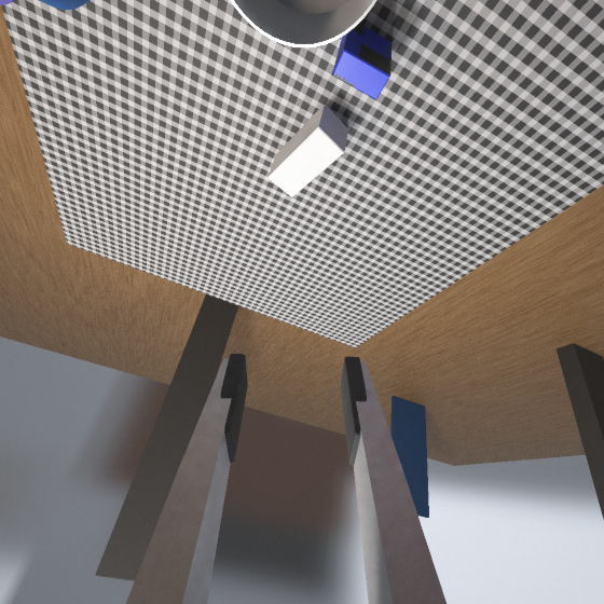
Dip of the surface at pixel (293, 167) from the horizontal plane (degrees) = 0
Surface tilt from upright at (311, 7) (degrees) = 89
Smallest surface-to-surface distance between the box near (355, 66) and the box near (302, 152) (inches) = 1.8
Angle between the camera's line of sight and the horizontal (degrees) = 33
